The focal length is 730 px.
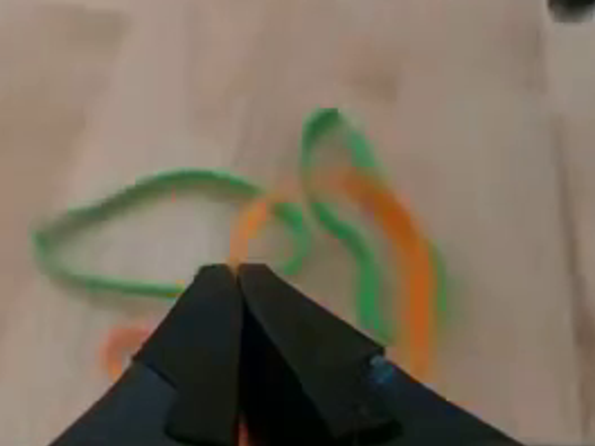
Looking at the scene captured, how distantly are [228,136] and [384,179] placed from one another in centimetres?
4.7

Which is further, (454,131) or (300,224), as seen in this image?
(454,131)

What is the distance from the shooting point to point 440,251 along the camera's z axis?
20.8 cm

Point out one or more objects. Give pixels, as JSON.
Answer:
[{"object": "green band", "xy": [158, 199]}]

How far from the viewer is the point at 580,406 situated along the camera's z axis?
0.19 meters

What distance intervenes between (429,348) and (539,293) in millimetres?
35

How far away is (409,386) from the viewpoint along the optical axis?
0.240 feet

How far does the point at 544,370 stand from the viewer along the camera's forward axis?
0.19 m

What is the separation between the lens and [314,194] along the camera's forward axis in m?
0.21

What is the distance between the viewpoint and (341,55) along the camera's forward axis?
0.25 metres

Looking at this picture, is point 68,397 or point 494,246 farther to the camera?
point 494,246

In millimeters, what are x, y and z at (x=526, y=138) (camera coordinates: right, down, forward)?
(67, -26, 234)

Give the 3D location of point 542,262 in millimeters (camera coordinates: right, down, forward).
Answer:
(64, 10, 210)

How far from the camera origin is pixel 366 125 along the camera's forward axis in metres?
0.23

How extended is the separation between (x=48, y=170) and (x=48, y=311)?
47mm

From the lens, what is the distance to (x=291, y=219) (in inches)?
8.16

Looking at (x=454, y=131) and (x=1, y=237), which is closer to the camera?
(x=1, y=237)

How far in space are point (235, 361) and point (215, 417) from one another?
1.2cm
